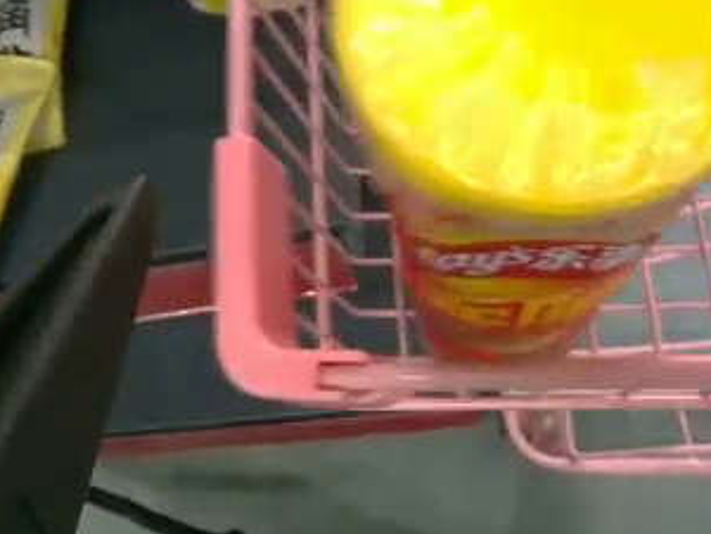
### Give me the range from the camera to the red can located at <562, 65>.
10.5 cm

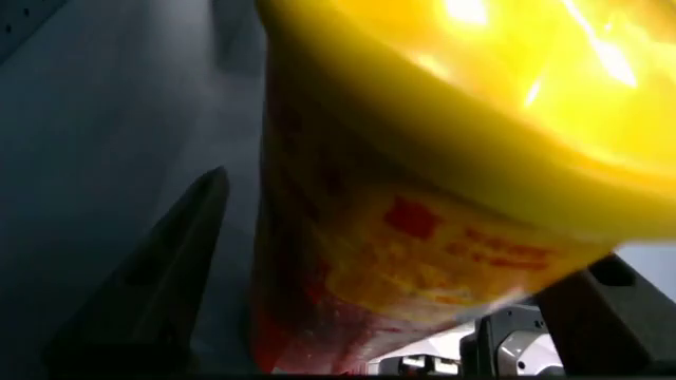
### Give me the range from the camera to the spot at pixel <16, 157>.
23.5 cm

